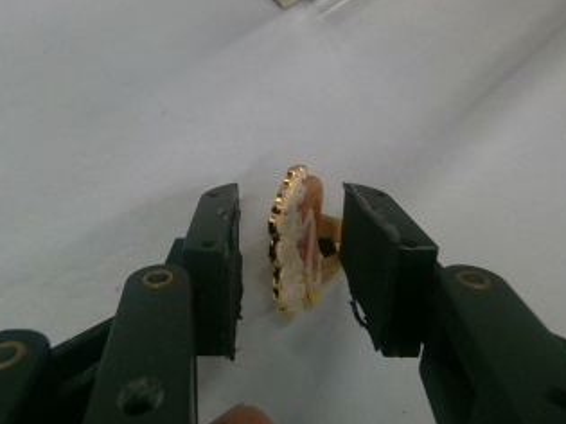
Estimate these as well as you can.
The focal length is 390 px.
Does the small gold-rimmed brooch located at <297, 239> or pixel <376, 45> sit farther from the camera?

pixel <376, 45>

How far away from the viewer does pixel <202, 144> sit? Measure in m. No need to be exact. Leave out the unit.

0.12

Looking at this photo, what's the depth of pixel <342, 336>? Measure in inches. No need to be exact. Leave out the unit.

4

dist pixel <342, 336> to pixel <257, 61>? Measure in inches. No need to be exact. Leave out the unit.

4

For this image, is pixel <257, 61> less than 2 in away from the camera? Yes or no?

no

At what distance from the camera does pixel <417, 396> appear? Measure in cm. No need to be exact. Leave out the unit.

11

